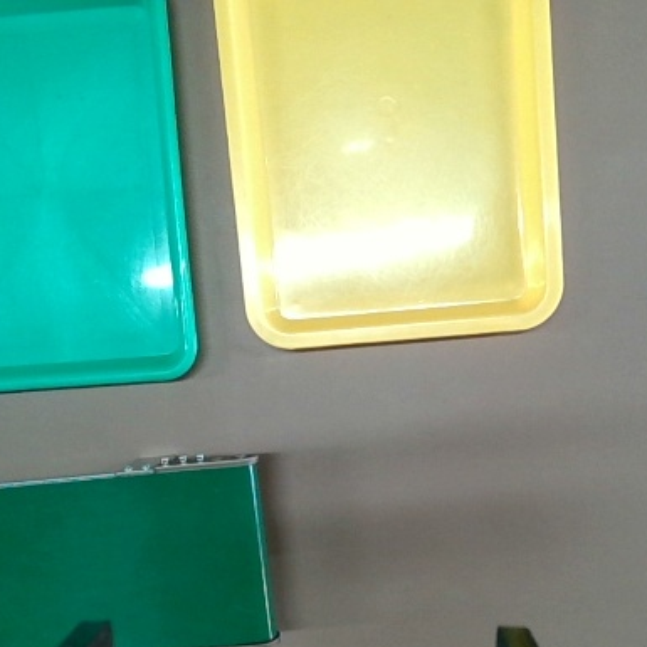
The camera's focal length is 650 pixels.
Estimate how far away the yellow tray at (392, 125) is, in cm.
53.4
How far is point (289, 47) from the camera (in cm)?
54.5
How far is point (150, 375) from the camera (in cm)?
55.7
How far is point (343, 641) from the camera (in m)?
0.605
